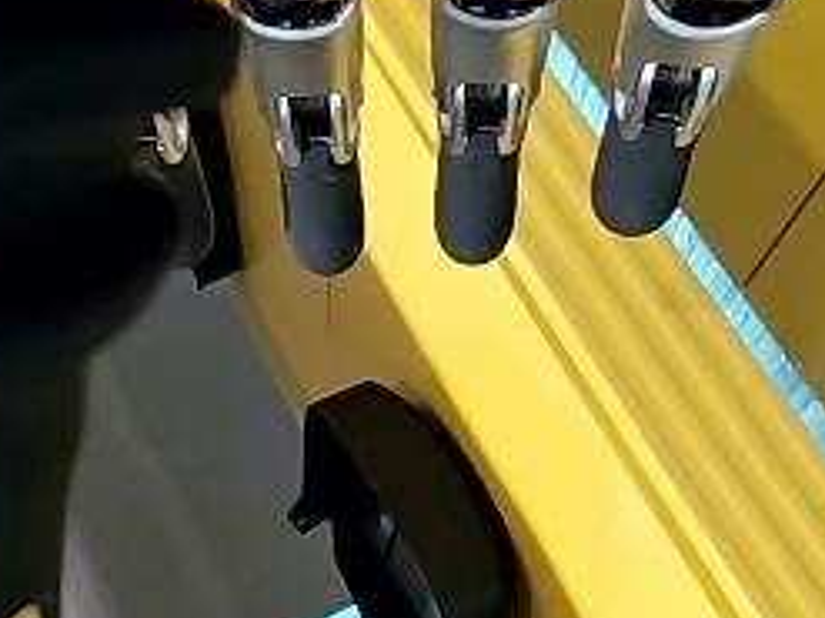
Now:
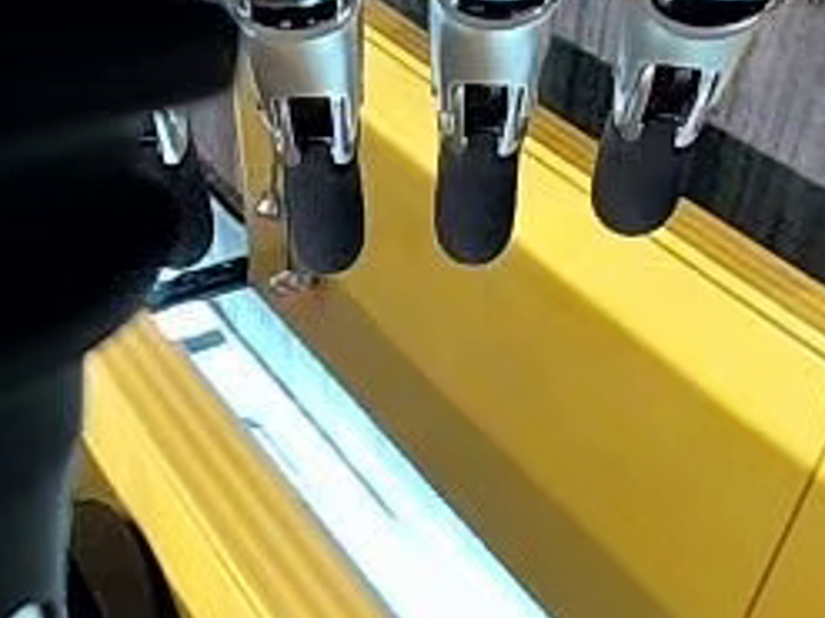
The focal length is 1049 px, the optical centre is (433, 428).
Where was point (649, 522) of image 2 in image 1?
out of view
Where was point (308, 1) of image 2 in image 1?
on the gripper
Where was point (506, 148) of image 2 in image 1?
on the gripper
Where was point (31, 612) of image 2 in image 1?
on the gripper
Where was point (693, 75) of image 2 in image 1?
on the gripper
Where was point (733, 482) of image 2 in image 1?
out of view
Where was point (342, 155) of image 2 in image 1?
on the gripper
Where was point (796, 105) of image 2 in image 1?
out of view
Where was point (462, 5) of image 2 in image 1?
on the gripper
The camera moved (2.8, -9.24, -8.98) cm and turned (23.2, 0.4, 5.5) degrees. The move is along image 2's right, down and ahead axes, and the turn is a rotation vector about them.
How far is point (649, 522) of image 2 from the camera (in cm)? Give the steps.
Match in image 1: out of view, so can't triangulate
Estimated depth: about 84.4 cm
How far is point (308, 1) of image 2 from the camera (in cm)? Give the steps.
Match in image 1: it moves with the camera, so can't triangulate
Estimated depth: about 14.2 cm
